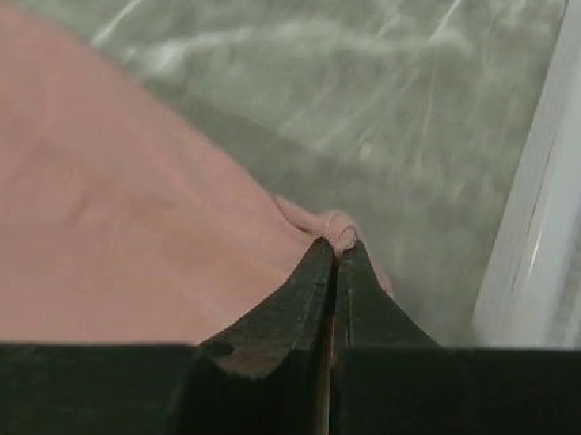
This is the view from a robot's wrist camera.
<question>At what distance from the camera does point (425,12) appear?
a: 261 millimeters
b: 121 millimeters
c: 56 millimeters</question>
<answer>a</answer>
<question>depth from camera for point (283,254)
a: 214 millimeters
b: 365 millimeters
c: 125 millimeters
d: 73 millimeters</question>
<answer>a</answer>
<question>So how far away from us is point (261,22) in this picture?
a: 69 millimeters
b: 485 millimeters
c: 253 millimeters
d: 132 millimeters</question>
<answer>c</answer>
<question>Range to point (261,8)?
a: 253 millimeters
b: 143 millimeters</question>
<answer>a</answer>
<question>Estimate how far from the lens point (295,328) is.
a: 159 millimeters
b: 86 millimeters</question>
<answer>b</answer>
<question>depth from camera for point (422,152)
a: 178 millimeters
b: 380 millimeters
c: 556 millimeters
d: 260 millimeters</question>
<answer>d</answer>
<question>Quick one: depth of point (517,183)?
a: 262 millimeters
b: 136 millimeters</question>
<answer>a</answer>
